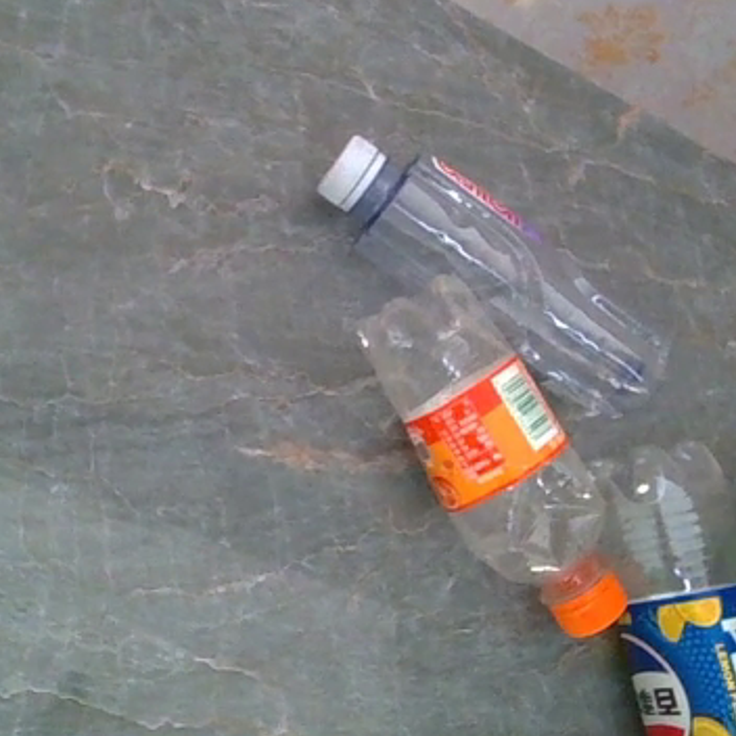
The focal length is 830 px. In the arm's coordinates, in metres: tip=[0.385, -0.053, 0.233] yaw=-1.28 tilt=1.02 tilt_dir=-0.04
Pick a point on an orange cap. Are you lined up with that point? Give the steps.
Orange cap: at (584, 613)
Going straight down, the gripper lands at: (50, 683)
Error right in the picture: about 0.197 m
Error up in the picture: about 0.029 m
Picture right, in the arm's axes = (cos(yaw), sin(yaw)) = (cos(-1.28), sin(-1.28)) = (0.287, -0.958)
Picture up, in the arm's axes = (-sin(yaw), cos(yaw)) = (0.958, 0.287)
Move = error right * picture right + error up * picture up = 0.197 * (0.287, -0.958) + 0.029 * (0.958, 0.287) = (0.084, -0.180) m
New position = tip + move = (0.385, -0.053) + (0.084, -0.180) = (0.469, -0.233) m
Distance to move = sqrt(0.084^2 + (-0.180)^2) = 0.199 m
Lined up (within 0.02 m)? 0.199 >= 0.02, so no
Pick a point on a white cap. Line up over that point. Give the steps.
White cap: at (362, 159)
Going straight down, the gripper lands at: (50, 683)
Error right in the picture: about 0.092 m
Error up in the picture: about 0.209 m
Picture right, in the arm's axes = (cos(yaw), sin(yaw)) = (cos(-1.28), sin(-1.28)) = (0.287, -0.958)
Picture up, in the arm's axes = (-sin(yaw), cos(yaw)) = (0.958, 0.287)
Move = error right * picture right + error up * picture up = 0.092 * (0.287, -0.958) + 0.209 * (0.958, 0.287) = (0.227, -0.028) m
New position = tip + move = (0.385, -0.053) + (0.227, -0.028) = (0.612, -0.081) m
Distance to move = sqrt(0.227^2 + (-0.028)^2) = 0.229 m
Lined up before moving (within 0.02 m)? 0.229 >= 0.02, so no
